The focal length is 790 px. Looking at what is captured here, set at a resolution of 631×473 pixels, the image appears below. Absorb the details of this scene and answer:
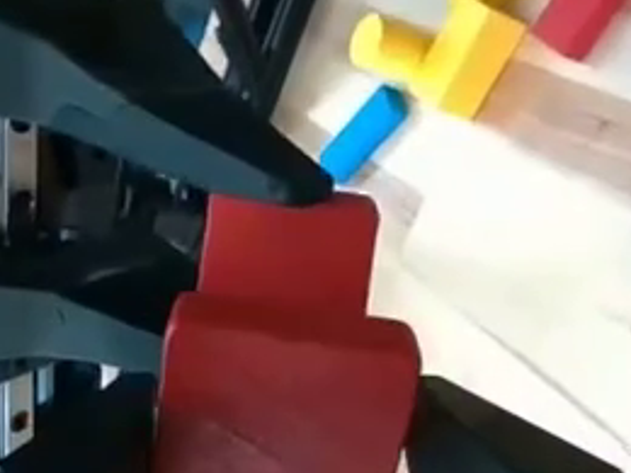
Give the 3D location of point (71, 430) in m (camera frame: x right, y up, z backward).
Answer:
(-0.026, -0.020, -0.079)

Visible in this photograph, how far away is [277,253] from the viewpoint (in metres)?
0.12

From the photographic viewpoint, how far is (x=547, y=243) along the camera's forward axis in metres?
0.41

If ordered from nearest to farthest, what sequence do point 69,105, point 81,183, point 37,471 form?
point 37,471
point 69,105
point 81,183

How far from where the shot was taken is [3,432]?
0.19 m

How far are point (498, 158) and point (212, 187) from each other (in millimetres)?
338

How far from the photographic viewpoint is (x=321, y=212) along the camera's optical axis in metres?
0.12

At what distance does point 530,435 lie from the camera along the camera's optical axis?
85 millimetres

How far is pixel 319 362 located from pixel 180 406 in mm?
18

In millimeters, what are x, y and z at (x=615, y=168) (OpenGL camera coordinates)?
(137, 31, -386)

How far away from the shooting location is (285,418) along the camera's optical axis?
9.6 cm

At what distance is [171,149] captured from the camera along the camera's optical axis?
13.2cm

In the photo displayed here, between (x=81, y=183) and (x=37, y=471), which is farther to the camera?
(x=81, y=183)

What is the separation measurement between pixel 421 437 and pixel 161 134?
0.07 m

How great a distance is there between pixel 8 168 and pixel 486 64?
1.082 ft

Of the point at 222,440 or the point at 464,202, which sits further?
the point at 464,202

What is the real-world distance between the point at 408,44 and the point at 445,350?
0.573ft

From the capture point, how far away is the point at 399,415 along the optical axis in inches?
3.82

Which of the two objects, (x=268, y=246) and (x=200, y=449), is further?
(x=268, y=246)

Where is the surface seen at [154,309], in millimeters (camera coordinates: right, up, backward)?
(-33, -15, -156)

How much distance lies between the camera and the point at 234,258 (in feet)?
0.38

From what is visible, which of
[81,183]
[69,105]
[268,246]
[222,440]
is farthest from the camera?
[81,183]
